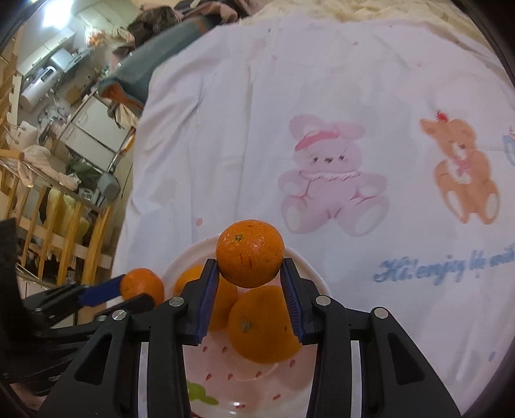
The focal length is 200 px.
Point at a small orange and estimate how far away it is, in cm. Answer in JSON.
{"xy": [251, 247], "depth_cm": 10.7}
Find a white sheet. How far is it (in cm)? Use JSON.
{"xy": [231, 108], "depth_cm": 28.8}
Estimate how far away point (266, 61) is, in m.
0.259
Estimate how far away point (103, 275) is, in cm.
117.7
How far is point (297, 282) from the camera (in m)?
0.093
